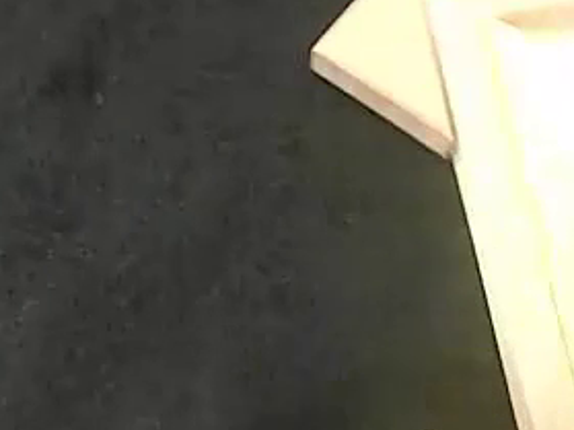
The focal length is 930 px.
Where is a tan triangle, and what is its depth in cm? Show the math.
Location: (385, 44)
Edges: (314, 71), (435, 48)
Size in the image = √((435 − 314)² + (71 − 48)²) = 123 px
Actual size ≈ 2.5 cm
Distance from the camera = focal length × actual size ÷ size in the image = 930 × 2.5 ÷ 123 = 18.9 cm
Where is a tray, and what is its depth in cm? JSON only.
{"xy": [505, 328], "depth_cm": 17.7}
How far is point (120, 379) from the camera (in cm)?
18.3
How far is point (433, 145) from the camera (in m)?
0.191
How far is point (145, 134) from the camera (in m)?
0.197
